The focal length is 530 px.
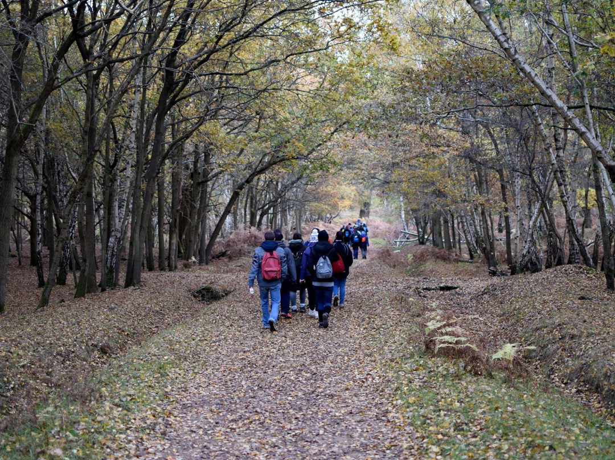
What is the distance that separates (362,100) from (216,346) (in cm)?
1674

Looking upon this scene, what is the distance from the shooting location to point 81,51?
13.6m

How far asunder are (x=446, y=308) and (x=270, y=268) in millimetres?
4425

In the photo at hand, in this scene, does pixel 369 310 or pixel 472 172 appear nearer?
pixel 369 310

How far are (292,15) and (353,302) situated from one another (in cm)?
790

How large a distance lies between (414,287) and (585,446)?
11973 mm

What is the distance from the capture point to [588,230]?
113 ft

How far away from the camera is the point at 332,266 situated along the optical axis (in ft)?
40.3

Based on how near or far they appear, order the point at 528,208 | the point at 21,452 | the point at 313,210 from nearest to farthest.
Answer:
1. the point at 21,452
2. the point at 528,208
3. the point at 313,210

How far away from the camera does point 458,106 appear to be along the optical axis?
1509 centimetres

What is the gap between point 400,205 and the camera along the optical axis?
4122cm

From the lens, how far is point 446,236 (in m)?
32.1

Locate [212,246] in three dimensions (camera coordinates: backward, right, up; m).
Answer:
(-27.27, -4.91, -0.83)

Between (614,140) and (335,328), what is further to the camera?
(614,140)

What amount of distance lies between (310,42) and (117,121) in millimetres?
9142

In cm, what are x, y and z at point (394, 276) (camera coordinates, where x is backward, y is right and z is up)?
(-2191, 359, -192)

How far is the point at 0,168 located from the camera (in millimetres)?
21422

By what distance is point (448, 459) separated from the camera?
4.82 meters

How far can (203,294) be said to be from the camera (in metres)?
16.5

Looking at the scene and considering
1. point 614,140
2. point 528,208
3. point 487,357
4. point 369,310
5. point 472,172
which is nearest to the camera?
point 487,357

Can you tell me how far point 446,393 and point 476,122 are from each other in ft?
42.9

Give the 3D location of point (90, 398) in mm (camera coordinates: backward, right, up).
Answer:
(-6105, -2495, -1938)

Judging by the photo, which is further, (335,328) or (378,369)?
(335,328)
